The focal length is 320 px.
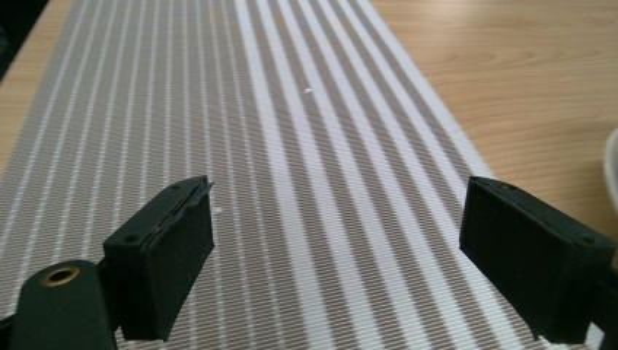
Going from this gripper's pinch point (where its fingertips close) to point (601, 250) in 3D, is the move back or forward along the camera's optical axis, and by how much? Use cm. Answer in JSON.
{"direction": "back", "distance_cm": 5.2}

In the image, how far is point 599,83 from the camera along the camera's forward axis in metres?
0.31

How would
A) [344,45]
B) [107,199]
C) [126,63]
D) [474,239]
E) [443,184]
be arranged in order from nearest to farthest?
[474,239] < [107,199] < [443,184] < [126,63] < [344,45]

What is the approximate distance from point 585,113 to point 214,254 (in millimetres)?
324

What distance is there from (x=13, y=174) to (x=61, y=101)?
6.3 cm

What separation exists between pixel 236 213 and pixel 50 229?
0.311 feet

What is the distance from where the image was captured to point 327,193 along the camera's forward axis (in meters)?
0.19

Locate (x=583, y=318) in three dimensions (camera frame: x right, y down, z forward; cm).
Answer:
(5.8, 3.0, 6.6)

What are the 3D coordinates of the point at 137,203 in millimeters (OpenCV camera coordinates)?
(-96, 16, 177)

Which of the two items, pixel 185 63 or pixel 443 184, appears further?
pixel 185 63

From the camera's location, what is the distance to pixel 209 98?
0.23 metres

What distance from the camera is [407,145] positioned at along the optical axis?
8.92 inches

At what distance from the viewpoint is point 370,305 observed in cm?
15.7

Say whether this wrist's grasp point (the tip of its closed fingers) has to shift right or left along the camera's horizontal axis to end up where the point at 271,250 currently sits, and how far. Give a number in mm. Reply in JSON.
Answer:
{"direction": "left", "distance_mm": 29}

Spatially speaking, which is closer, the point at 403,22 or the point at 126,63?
the point at 126,63

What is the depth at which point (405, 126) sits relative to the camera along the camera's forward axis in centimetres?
23.9

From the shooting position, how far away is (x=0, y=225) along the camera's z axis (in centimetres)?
16.1

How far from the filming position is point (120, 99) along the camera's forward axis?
0.734 feet

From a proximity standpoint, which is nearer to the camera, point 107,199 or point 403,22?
point 107,199

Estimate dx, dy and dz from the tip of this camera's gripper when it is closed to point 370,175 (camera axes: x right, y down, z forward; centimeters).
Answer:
(3.1, -0.7, 9.3)

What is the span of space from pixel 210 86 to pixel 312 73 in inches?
3.29

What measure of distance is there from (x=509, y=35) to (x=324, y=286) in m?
0.35

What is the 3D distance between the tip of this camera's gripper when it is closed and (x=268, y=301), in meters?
0.07

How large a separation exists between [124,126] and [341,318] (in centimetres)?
18.1

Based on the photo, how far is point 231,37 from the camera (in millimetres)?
286

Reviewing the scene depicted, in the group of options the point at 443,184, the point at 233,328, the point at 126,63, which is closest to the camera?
the point at 233,328

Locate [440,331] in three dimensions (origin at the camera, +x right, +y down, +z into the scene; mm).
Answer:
(64, 76, 152)
